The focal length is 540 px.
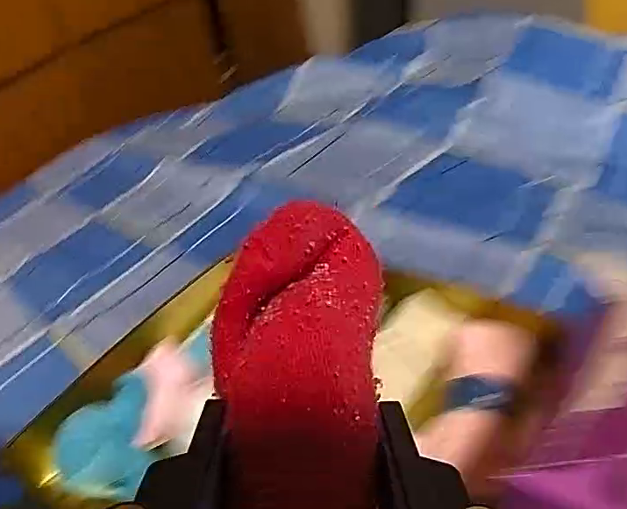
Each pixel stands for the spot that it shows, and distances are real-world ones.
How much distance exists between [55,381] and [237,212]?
264 millimetres

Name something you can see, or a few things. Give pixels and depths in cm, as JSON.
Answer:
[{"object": "red fuzzy sock", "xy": [300, 328], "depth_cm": 11.1}]

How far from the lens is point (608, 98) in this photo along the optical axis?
582 millimetres

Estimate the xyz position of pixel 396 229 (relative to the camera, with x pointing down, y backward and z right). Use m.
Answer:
(-0.023, -0.487, 0.076)

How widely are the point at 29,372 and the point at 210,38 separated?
3.418ft

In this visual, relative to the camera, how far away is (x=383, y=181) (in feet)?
1.858

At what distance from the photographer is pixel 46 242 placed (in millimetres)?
647

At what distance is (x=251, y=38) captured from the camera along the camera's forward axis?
53.28 inches

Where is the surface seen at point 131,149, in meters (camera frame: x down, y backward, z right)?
(-0.173, -0.832, -0.294)

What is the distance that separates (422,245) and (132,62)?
0.899 m

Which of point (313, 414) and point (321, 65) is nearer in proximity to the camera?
point (313, 414)

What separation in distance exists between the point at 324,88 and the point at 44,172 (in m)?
0.508

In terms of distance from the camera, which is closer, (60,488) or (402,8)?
(60,488)

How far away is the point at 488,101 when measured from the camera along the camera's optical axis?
63.5 centimetres

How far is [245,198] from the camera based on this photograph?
23.42 inches

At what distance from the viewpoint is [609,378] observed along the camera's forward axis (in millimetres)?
162

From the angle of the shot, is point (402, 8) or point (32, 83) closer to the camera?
point (32, 83)

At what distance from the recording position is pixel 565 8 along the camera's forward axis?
0.825 metres
